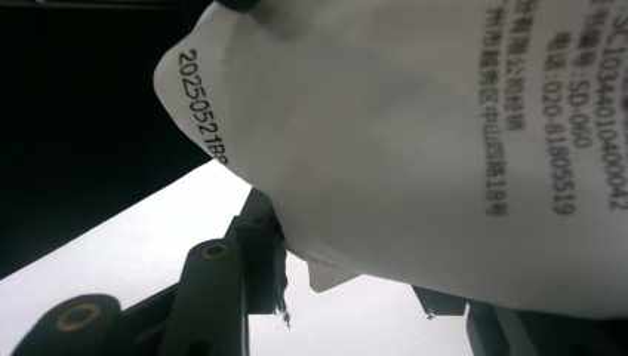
> From where this photo was taken, how far away is the white printed label located at <413, 149>, in m?
0.055
> Depth ordering question: the surface at <97, 257> in front of the surface at <298, 34> relative to the camera?
No.
> I want to know how far the surface at <412, 303> is from the camera. (in m)
0.219
> Estimate the distance from the camera to the surface at <222, 183>. (in m)
0.463
